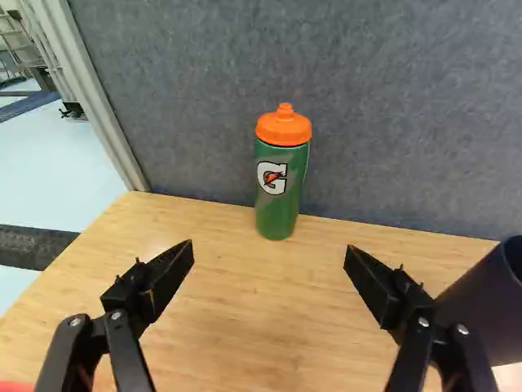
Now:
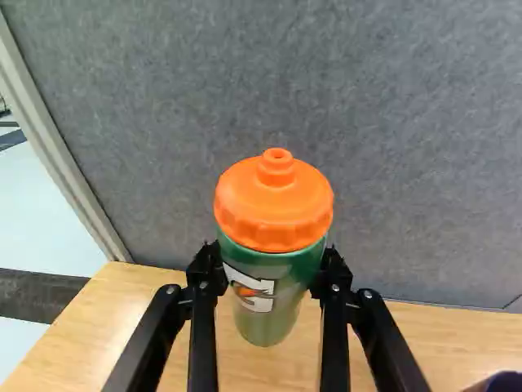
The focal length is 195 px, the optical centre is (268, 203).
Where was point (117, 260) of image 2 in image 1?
[136, 189]
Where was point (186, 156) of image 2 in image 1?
[206, 59]
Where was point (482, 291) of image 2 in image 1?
[491, 223]
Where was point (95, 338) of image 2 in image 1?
[120, 246]
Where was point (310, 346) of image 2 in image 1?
[321, 257]
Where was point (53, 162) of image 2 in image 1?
[75, 71]
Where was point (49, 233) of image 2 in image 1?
[62, 195]
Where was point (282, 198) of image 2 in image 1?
moved
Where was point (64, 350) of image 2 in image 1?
[92, 255]
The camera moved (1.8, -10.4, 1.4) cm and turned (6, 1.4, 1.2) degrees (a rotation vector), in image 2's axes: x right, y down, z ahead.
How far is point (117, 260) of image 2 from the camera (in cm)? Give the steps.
Match in image 1: (136, 189)
Lens distortion: small
With the camera's turn undone = (136, 189) rotated by (-6, -1.4, -1.2) degrees = (129, 212)
Disparity in y = 212 − 260 = -48 px
Pixels from centre = 212 − 203 = 9 px
Depth = (focal length × move down − pixels from centre × move ahead) / disparity = (195 × (-10.4) − 9 × 1.4) / (-48) = (-2028 − 12.6) / (-48) = -2040.6 / (-48) = 42.5 cm
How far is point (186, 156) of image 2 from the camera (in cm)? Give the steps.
Match in image 1: (206, 59)
Lens distortion: small
With the camera's turn undone = (206, 59) rotated by (-6, -1.4, -1.2) degrees = (202, 89)
Disparity in y = 89 − 156 = -67 px
Pixels from centre = 89 − 203 = -114 px
Depth = (focal length × move down − pixels from centre × move ahead) / disparity = (195 × (-10.4) − (-114) × 1.4) / (-67) = (-2028 − (-159.6)) / (-67) = -1868.4 / (-67) = 27.9 cm
